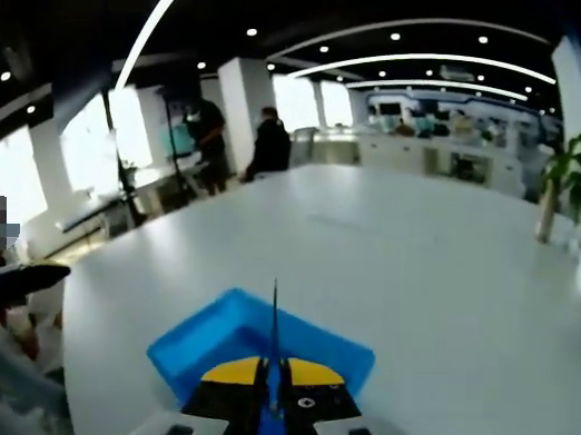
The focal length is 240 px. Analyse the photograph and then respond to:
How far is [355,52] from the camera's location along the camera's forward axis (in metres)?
3.643

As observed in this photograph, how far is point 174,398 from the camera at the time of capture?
0.522 ft

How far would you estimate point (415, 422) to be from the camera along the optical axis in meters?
0.120

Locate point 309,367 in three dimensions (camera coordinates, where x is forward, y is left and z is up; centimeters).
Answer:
(8.5, -0.9, -6.3)

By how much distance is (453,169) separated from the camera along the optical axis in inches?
130.86

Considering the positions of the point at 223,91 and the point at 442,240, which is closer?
the point at 442,240

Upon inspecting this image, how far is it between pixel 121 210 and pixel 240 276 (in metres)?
2.094

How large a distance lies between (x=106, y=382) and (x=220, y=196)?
73.6 centimetres

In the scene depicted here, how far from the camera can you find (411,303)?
258 millimetres

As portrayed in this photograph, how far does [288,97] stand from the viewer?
4484 mm

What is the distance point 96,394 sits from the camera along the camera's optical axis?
0.140 meters

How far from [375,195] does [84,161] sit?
4.034m

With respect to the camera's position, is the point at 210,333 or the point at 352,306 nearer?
the point at 210,333

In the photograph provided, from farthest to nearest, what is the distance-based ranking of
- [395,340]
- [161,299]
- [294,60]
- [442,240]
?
[294,60]
[442,240]
[161,299]
[395,340]

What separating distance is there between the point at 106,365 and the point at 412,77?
240.30 inches

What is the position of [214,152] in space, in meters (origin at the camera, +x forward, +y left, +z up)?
(2.288, 0.769, 0.680)

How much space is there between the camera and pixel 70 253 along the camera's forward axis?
2372 mm

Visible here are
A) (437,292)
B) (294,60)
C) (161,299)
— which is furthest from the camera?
(294,60)

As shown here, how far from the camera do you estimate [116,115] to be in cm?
280.8

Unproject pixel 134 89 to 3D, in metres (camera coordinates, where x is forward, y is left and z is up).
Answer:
(2.915, 2.535, 2.269)

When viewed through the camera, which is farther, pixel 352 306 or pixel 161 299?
pixel 161 299

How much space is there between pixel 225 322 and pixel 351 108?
609.2cm

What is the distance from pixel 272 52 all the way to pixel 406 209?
13.509 feet
